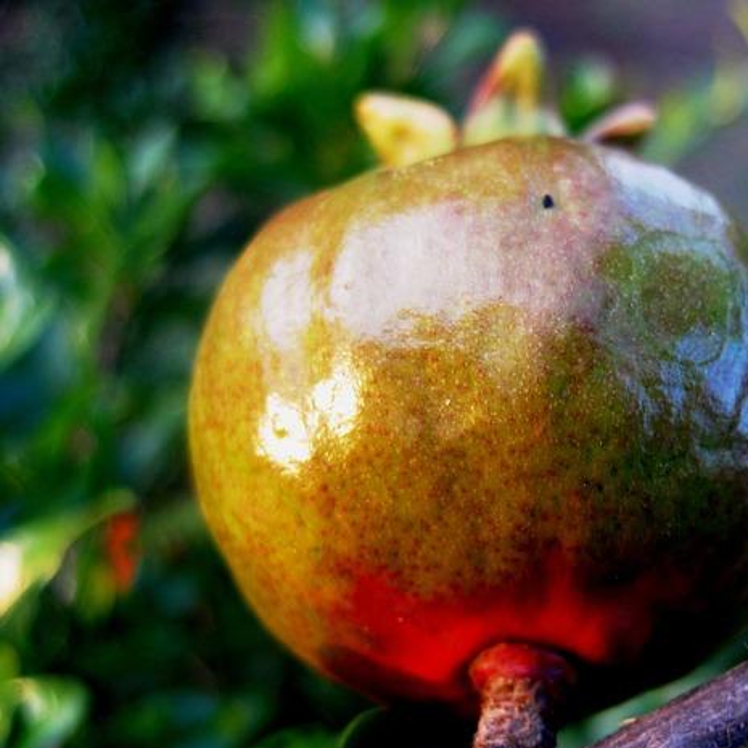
I'd like the distance from the camera to the ripening fruit on branch at 504,406. Answer in inches. Tell me briefly.
Answer:
Maybe 6.8 inches.
What's the camera's distance to the fruit stem at 512,715? Answer in inches. Answer in a sentence.
Answer:
Its depth is about 6.8 inches.
The dried sepal at 510,95 is how far from the camera? Answer in inches. Tell me briefly.
Answer:
Looks like 8.8 inches.
